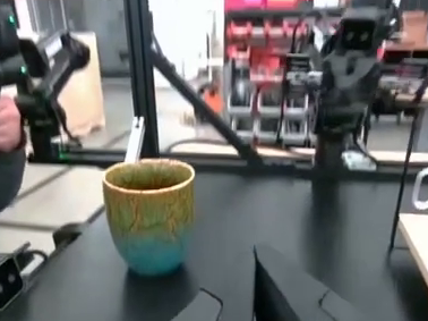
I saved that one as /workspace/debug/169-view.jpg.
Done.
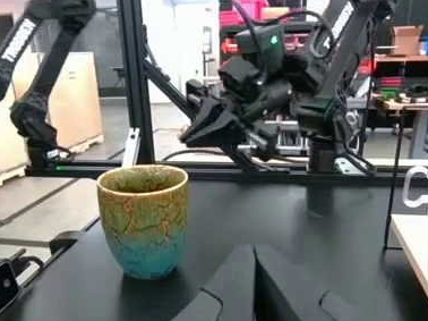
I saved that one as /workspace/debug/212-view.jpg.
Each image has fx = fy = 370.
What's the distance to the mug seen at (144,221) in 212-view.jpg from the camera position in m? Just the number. 0.37
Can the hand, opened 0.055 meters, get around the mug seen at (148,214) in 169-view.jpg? No.
